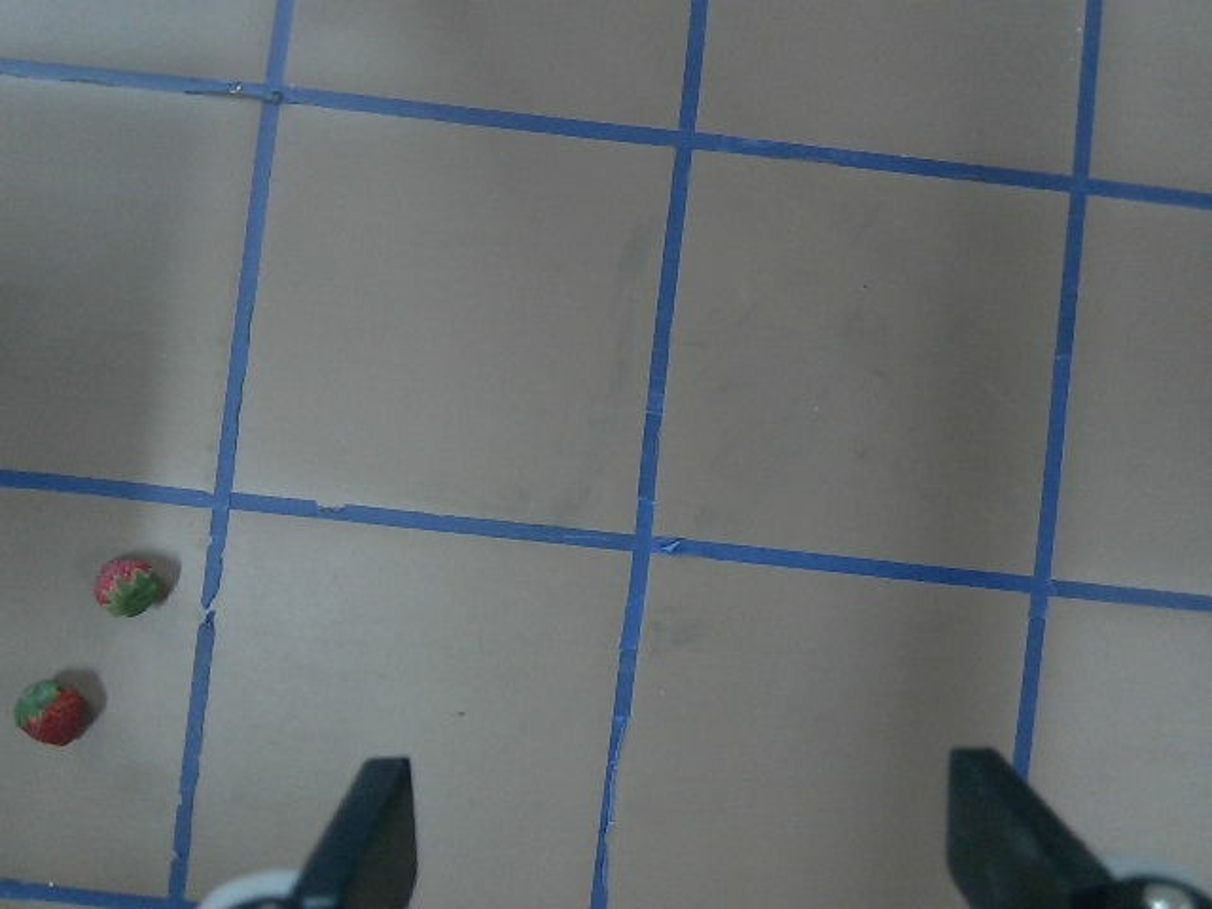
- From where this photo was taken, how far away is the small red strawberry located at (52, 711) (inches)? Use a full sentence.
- Along the camera's viewing axis, the small red strawberry located at (52, 711) is 18.7 in out.
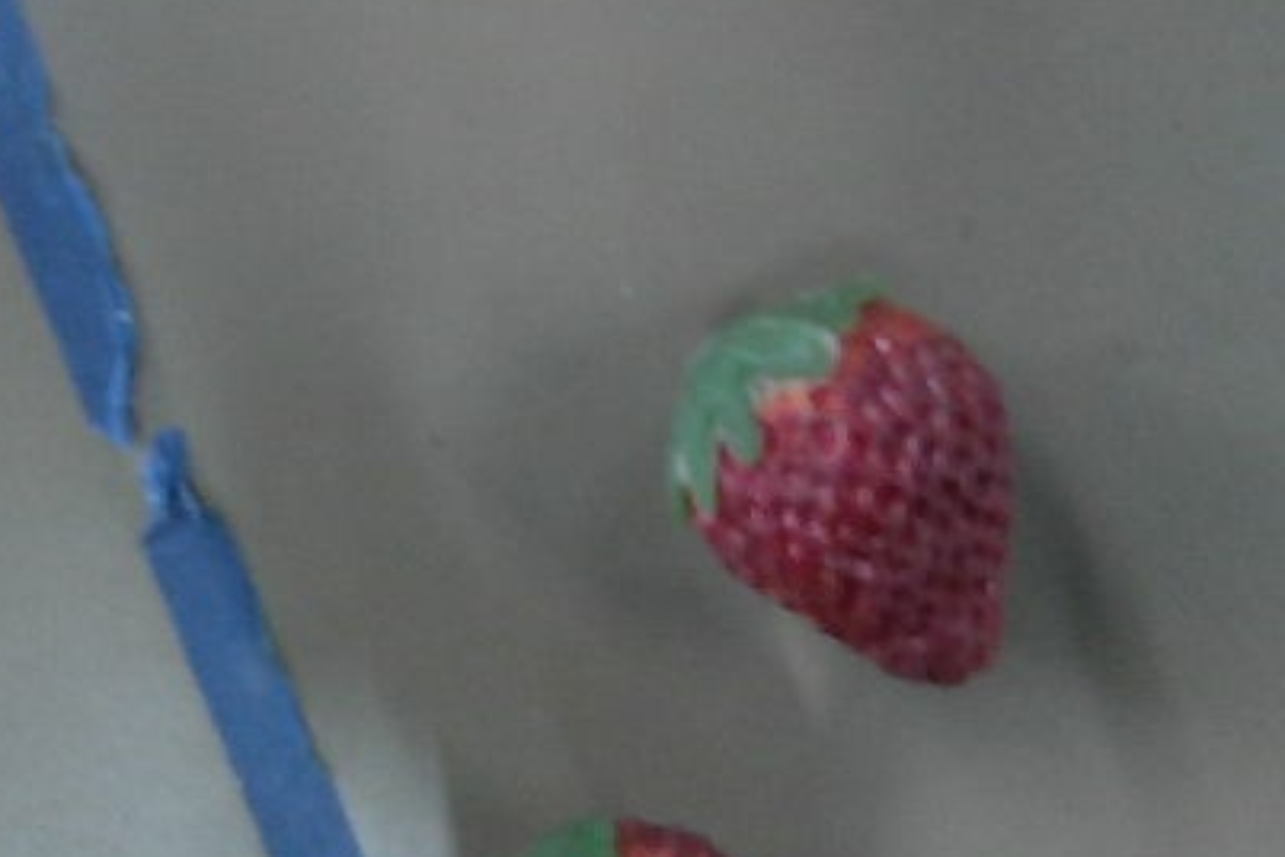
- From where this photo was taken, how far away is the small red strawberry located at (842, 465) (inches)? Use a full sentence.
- Along the camera's viewing axis, the small red strawberry located at (842, 465) is 5.2 in out.
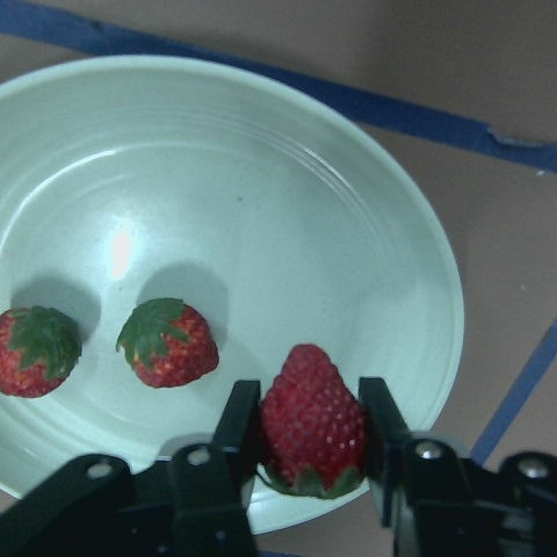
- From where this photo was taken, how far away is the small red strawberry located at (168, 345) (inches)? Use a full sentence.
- Along the camera's viewing axis, the small red strawberry located at (168, 345) is 7.1 in out.
